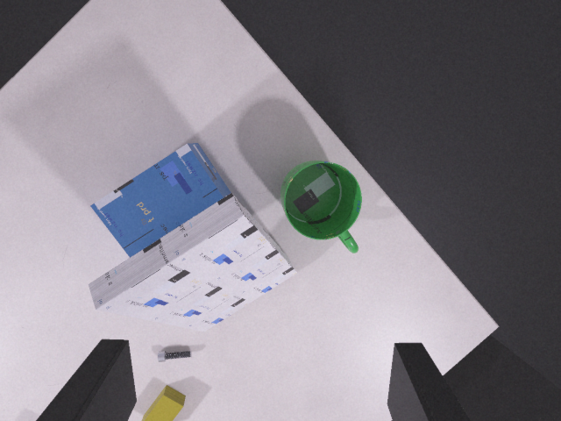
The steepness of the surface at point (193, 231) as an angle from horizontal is 39 deg.
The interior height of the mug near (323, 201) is 6.6 centimetres.
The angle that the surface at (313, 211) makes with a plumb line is 90 deg.
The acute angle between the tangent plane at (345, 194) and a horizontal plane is 85 deg.
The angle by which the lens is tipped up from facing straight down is 12 deg.
